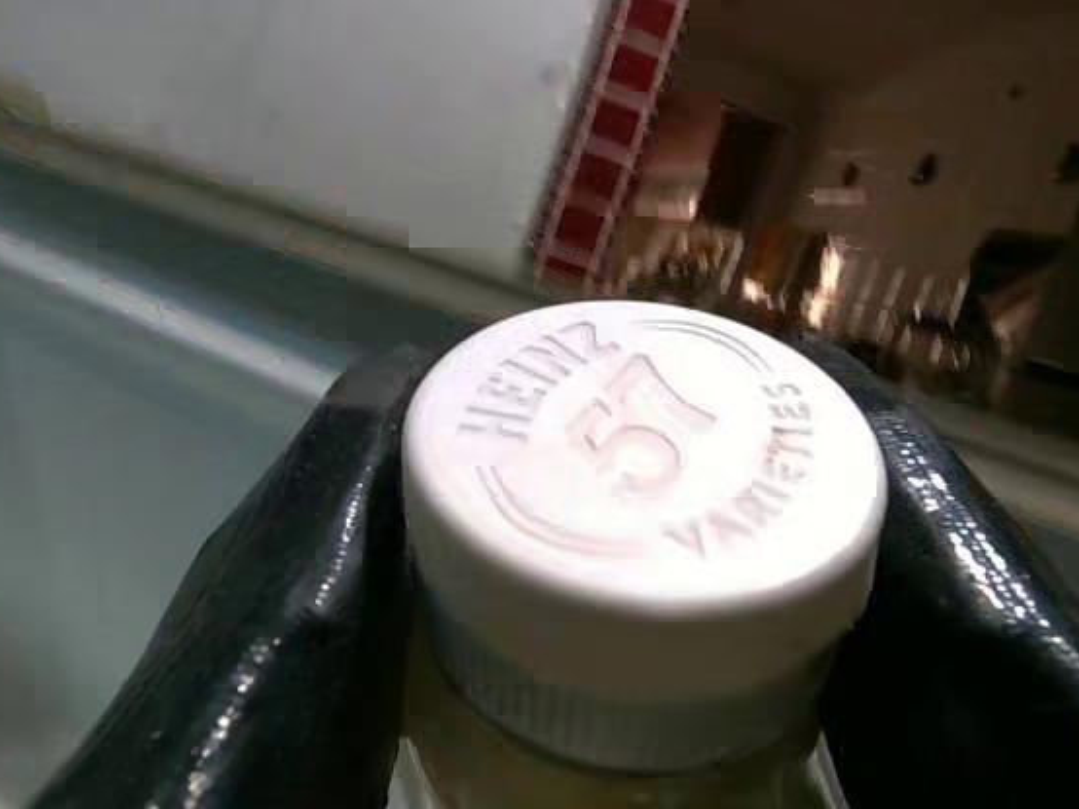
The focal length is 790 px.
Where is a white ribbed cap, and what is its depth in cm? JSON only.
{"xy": [643, 492], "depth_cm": 6.0}
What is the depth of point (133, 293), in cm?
23.0
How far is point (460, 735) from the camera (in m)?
0.067
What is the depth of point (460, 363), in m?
0.070
